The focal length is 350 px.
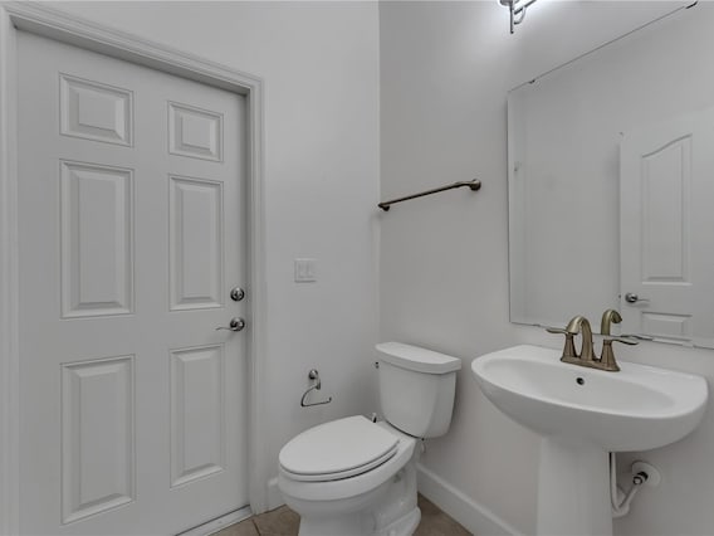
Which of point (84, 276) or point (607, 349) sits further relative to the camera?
point (84, 276)

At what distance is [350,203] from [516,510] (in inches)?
56.8

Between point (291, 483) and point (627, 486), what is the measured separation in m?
0.97

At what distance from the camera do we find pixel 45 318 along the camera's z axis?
3.80ft

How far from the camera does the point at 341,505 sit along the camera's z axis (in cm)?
108

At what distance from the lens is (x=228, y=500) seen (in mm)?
1486

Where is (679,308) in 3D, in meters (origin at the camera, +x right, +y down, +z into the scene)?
(0.82, 0.10, 0.88)

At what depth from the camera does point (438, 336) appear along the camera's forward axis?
5.02 ft

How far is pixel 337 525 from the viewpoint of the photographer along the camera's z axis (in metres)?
1.22

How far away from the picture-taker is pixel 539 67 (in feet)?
3.82

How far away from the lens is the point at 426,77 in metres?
1.59

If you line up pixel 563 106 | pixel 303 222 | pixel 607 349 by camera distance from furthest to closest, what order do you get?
pixel 303 222 → pixel 563 106 → pixel 607 349

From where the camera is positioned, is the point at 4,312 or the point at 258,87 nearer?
the point at 4,312

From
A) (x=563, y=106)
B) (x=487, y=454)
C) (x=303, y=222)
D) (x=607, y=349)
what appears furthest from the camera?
(x=303, y=222)

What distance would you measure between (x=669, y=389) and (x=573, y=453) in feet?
0.87

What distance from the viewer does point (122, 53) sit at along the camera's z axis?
125 cm

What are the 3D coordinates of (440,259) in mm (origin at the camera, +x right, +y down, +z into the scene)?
(368, -36, 1521)

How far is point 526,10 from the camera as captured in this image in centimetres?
120

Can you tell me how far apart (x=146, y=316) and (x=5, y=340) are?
37 centimetres

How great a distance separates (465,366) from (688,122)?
1022 mm

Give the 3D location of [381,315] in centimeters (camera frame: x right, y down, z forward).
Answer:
(13, 25, 187)

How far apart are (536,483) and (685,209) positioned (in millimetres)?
955

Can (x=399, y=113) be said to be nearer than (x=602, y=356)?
No
